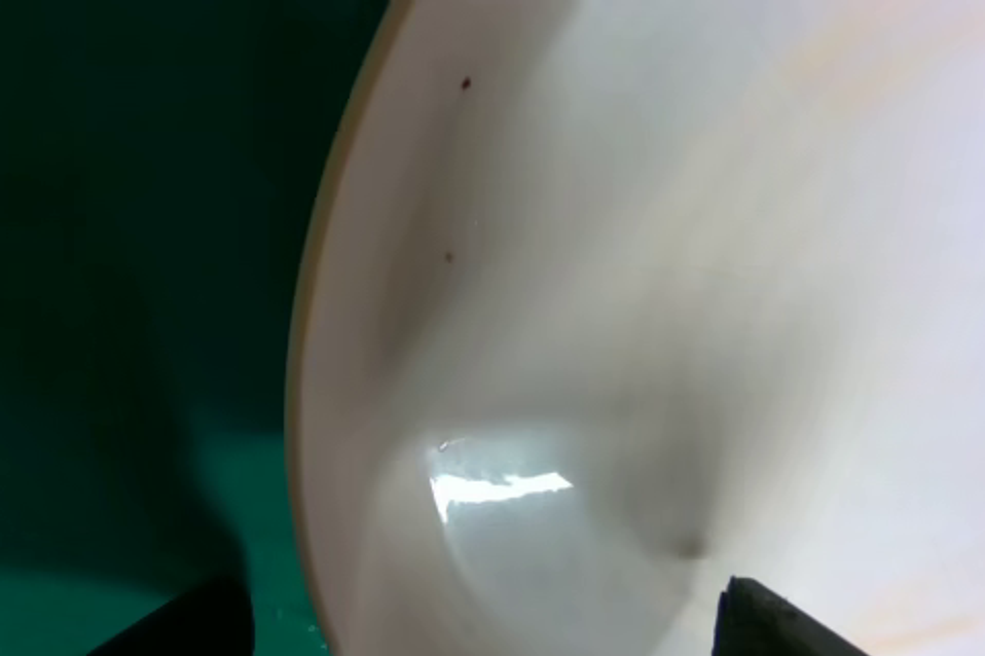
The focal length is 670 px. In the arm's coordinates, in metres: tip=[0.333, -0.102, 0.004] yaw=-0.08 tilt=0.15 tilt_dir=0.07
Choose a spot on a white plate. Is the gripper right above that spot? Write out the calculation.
White plate: pixel (716, 336)
Going straight down, the gripper lands at: (475, 598)
Offset right in the picture ~ 0.035 m
Offset up in the picture ~ 0.036 m
Picture right, in the arm's axes = (cos(yaw), sin(yaw)) = (cos(-0.08), sin(-0.08)) = (0.997, -0.080)
Picture up, in the arm's axes = (-sin(yaw), cos(yaw)) = (0.080, 0.997)
Move = offset right * picture right + offset up * picture up = 0.035 * (0.997, -0.080) + 0.036 * (0.080, 0.997) = (0.038, 0.033) m
Target = tip + move = (0.333, -0.102) + (0.038, 0.033) = (0.371, -0.069) m
Distance to move = sqrt(0.038**2 + 0.033**2) = 0.050 m
Lined up (within 0.02 m)? 0.050 >= 0.02, so no
